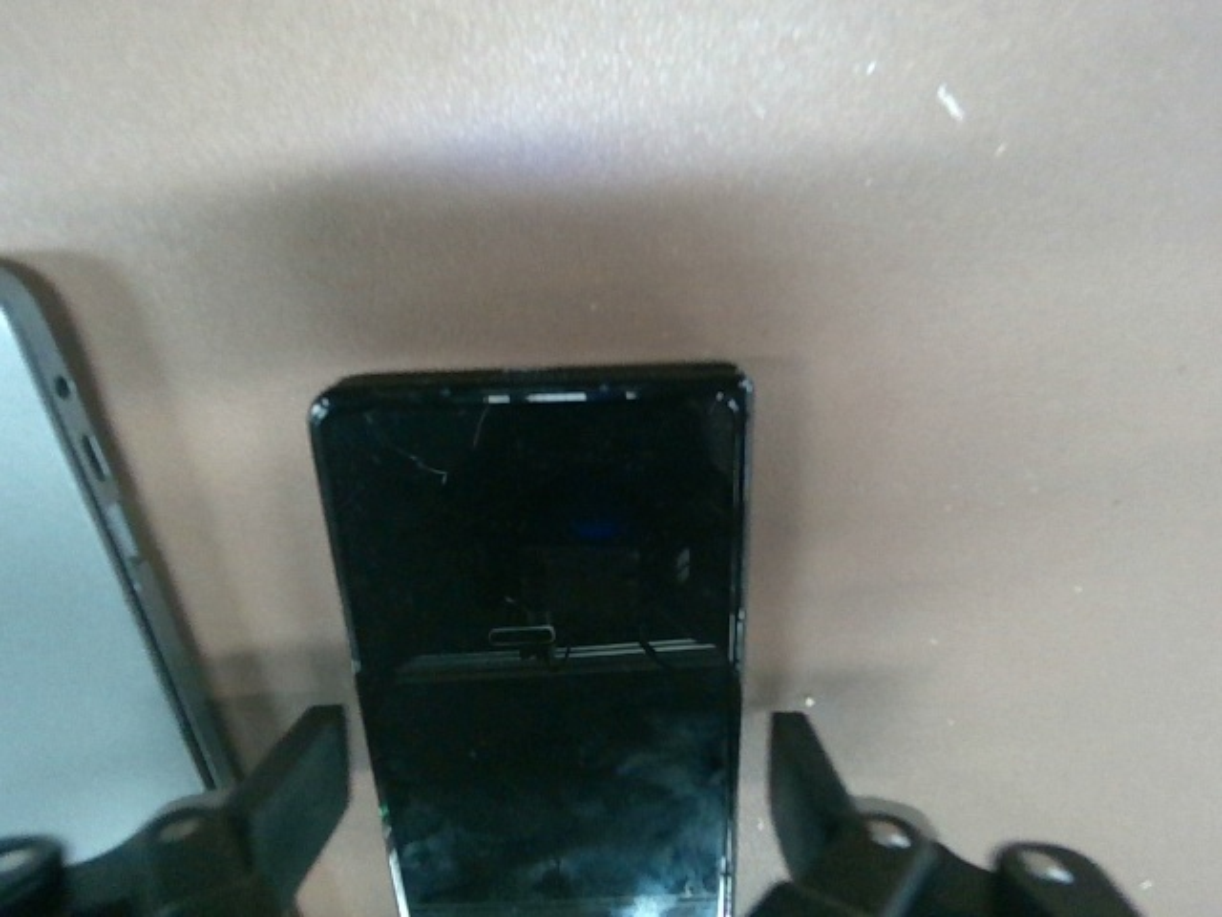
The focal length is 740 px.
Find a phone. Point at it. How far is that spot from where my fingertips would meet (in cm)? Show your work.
Where the fingertips would meet: pixel (567, 730), depth ~ 16.4 cm
Phone: pixel (537, 524), depth ~ 11.5 cm
Ahead = object depth - fingertip depth = 11.5 - 16.4 = -4.9 cm
Right of the fingertips ~ -0.1 cm
Down from the fingertips ~ -5.0 cm
Total distance = sqrt(ahead**2 + right**2 + down**2) = sqrt((-4.9)**2 + (-0.1)**2 + (-5.0)**2) = 7.0 cm
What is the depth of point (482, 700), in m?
0.125
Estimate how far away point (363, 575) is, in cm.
11.7
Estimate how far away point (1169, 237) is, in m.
0.117
